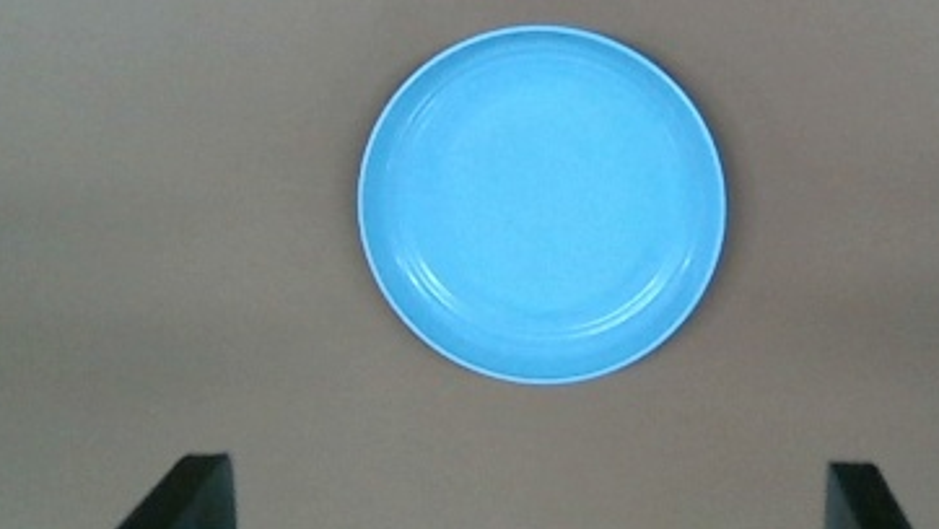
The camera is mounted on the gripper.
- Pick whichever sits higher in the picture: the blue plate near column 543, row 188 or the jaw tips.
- The blue plate near column 543, row 188.
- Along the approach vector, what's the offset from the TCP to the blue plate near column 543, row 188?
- Approx. 15.7 in.
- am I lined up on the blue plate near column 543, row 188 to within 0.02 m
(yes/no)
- no
